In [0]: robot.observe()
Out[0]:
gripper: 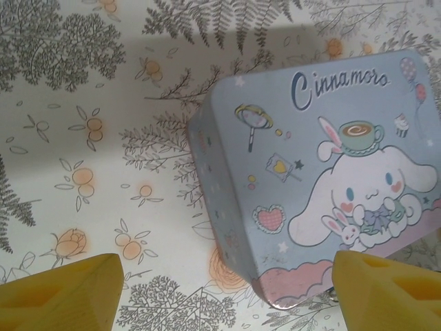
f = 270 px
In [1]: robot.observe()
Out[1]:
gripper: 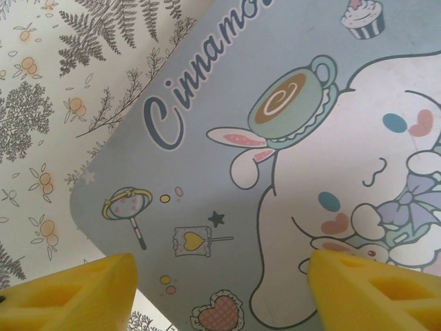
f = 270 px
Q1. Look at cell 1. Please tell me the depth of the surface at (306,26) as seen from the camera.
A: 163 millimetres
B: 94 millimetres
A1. B

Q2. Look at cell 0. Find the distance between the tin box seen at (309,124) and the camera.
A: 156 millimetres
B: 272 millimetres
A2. A

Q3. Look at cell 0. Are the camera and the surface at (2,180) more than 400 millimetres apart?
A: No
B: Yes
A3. A

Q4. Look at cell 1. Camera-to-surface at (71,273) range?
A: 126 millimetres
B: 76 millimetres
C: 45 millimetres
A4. B

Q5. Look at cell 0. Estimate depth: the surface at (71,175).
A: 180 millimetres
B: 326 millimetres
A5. A

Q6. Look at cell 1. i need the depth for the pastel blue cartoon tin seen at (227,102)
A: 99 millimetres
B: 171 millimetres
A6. A

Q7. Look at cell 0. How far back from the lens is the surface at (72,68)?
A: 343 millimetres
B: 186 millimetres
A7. B

